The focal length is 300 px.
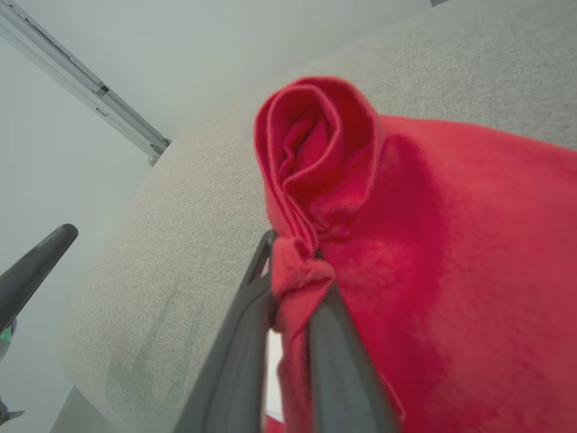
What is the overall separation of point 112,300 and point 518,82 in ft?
1.412

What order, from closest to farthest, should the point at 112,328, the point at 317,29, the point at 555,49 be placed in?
the point at 555,49 → the point at 112,328 → the point at 317,29

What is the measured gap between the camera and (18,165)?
0.671 meters

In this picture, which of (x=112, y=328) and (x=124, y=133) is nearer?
(x=112, y=328)

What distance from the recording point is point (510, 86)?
18.9cm

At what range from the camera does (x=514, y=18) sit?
0.740 feet

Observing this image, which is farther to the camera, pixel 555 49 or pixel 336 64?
pixel 336 64

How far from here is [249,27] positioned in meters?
0.691

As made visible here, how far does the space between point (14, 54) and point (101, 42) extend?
221mm

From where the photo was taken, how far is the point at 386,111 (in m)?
0.242

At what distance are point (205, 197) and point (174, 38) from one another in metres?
0.590

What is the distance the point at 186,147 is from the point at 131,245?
7.31 inches

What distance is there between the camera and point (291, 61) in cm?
72.7

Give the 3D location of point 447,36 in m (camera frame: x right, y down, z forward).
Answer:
(0.138, -0.156, 0.258)

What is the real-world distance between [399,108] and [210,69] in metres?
0.742

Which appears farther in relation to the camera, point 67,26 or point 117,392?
point 67,26

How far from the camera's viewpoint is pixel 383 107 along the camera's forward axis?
0.247 metres

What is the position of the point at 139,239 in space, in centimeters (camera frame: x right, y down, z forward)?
(-19.8, 3.0, 38.6)

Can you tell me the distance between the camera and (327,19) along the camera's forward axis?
2.057ft

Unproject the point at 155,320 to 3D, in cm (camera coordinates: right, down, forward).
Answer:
(-12.5, 9.9, 27.6)

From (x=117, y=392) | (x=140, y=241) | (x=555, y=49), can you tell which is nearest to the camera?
(x=555, y=49)

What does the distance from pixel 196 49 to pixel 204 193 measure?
59.4 centimetres

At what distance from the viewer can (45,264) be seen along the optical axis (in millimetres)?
177
